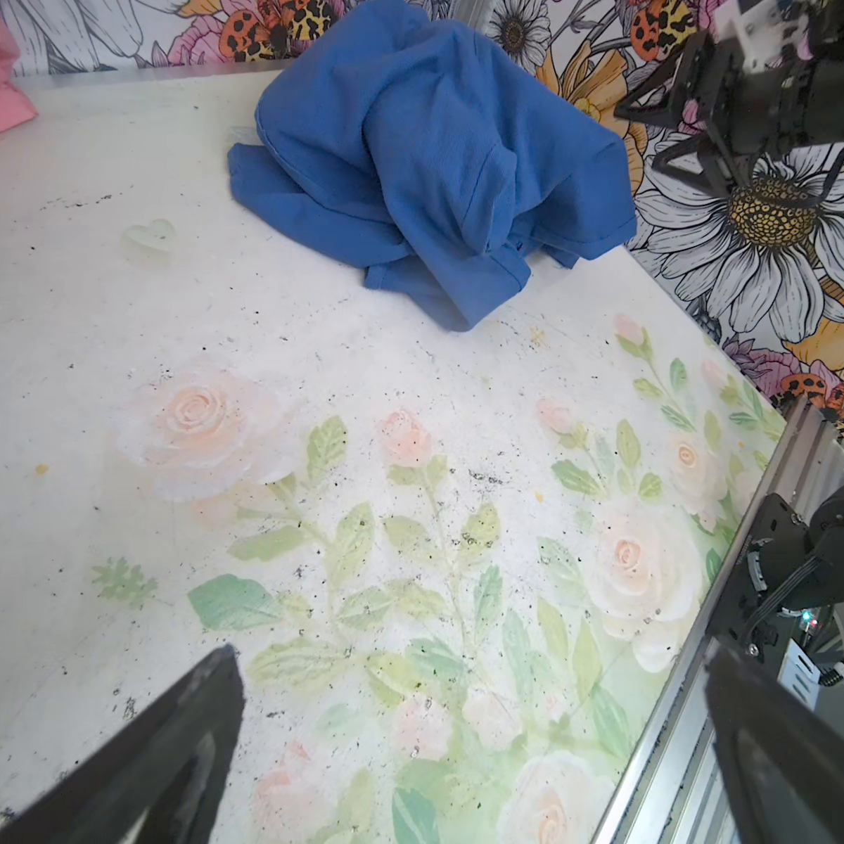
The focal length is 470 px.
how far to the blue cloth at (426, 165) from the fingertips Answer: about 40.8 centimetres
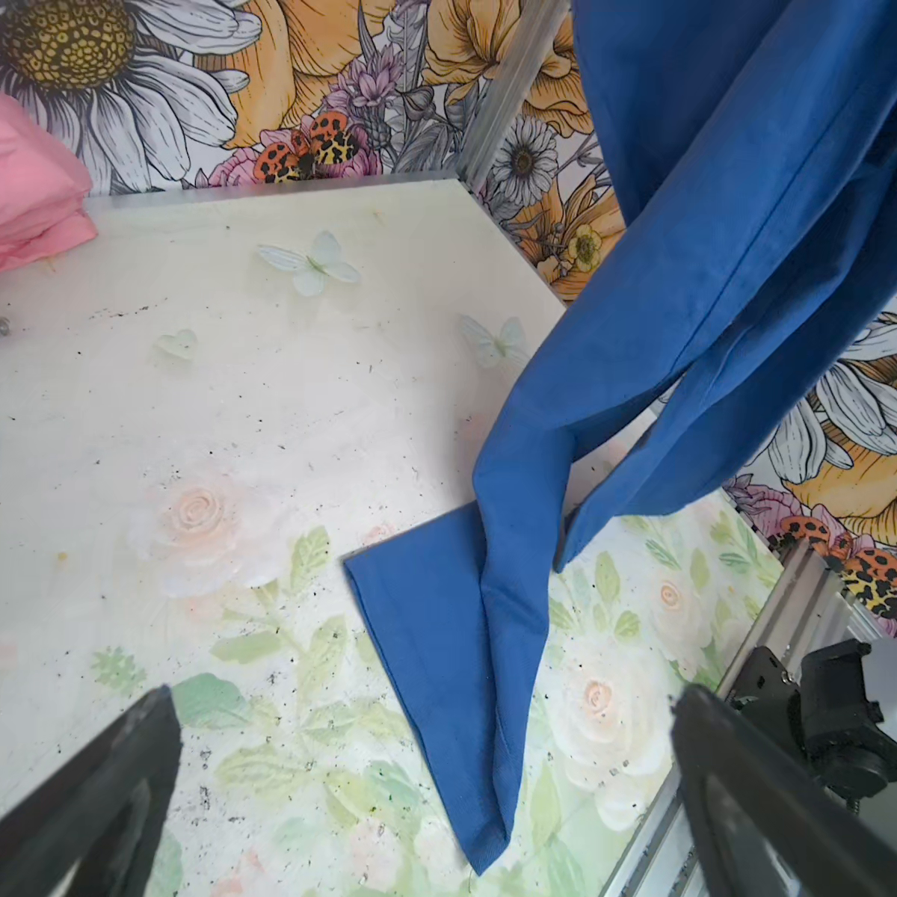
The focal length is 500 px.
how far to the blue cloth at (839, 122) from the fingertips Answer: about 26.2 centimetres
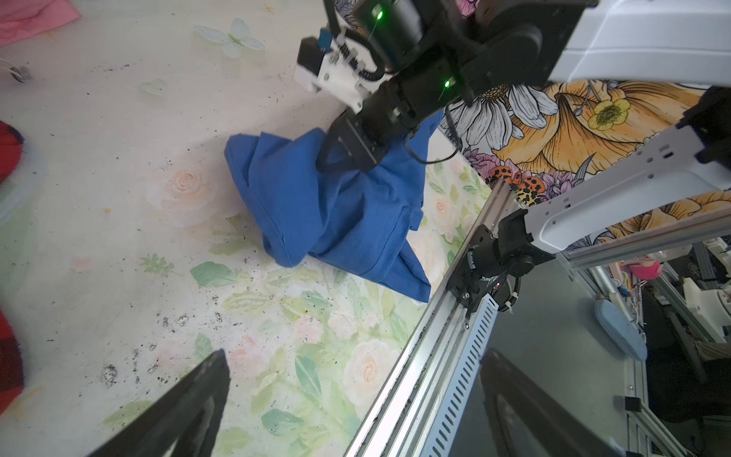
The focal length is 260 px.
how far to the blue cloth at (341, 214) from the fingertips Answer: about 25.6 centimetres
